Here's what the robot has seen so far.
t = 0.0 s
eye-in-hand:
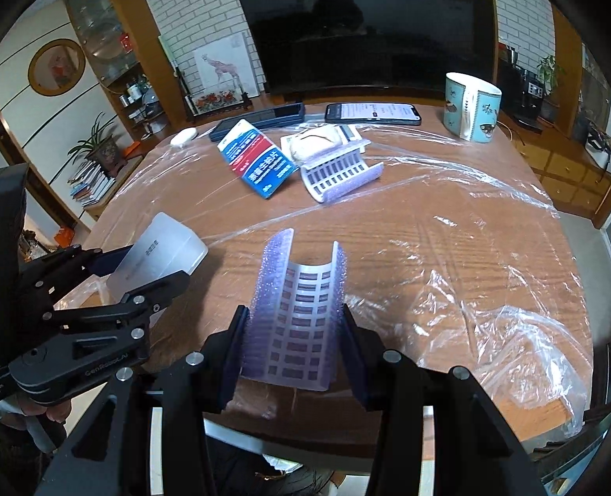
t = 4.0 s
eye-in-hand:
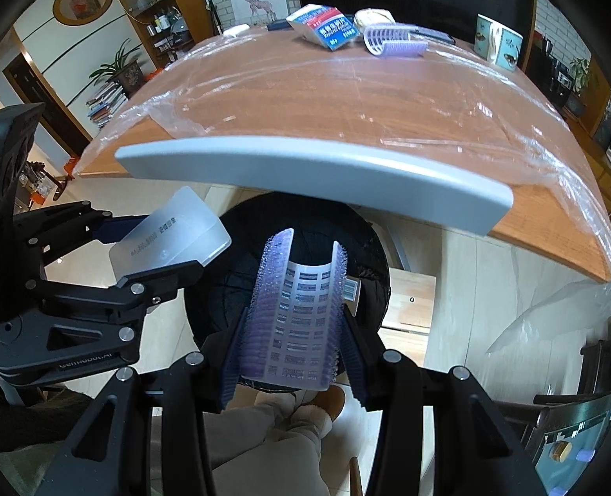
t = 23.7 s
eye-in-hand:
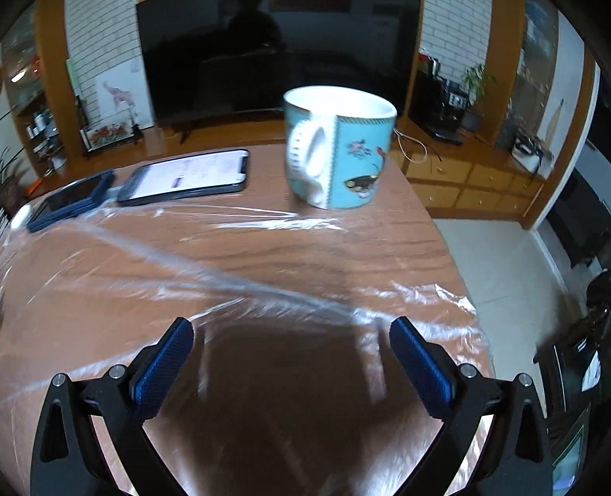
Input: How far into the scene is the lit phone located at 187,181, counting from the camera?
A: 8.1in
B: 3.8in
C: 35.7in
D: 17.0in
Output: A
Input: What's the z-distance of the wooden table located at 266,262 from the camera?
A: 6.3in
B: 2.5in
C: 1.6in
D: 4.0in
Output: A
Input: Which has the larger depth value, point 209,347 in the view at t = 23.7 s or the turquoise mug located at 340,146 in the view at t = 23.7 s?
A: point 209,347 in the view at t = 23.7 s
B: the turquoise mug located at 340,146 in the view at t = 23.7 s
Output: B
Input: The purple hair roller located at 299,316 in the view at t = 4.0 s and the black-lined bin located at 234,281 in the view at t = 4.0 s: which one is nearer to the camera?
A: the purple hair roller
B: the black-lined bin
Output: A
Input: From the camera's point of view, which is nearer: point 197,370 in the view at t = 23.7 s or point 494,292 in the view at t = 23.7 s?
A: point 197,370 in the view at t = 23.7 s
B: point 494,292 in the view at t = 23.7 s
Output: A
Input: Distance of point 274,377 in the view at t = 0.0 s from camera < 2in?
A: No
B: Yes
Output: A
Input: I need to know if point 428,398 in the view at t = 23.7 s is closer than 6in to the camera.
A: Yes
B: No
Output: A
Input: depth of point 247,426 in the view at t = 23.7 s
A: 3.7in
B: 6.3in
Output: A
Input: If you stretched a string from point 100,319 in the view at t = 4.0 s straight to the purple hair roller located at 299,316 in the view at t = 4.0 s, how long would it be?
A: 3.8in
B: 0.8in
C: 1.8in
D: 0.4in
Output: A
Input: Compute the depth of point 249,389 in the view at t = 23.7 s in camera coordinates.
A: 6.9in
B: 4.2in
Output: B
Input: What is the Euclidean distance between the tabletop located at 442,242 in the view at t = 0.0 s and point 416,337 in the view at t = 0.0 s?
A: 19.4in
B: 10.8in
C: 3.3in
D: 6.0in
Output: C
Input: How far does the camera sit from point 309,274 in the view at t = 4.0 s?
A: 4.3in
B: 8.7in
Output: A
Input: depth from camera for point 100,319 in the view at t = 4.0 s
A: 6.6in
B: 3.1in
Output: B
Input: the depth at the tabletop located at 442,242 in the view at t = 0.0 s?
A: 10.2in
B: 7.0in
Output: B
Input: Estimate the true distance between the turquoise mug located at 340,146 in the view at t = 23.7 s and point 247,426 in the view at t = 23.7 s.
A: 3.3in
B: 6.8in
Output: B
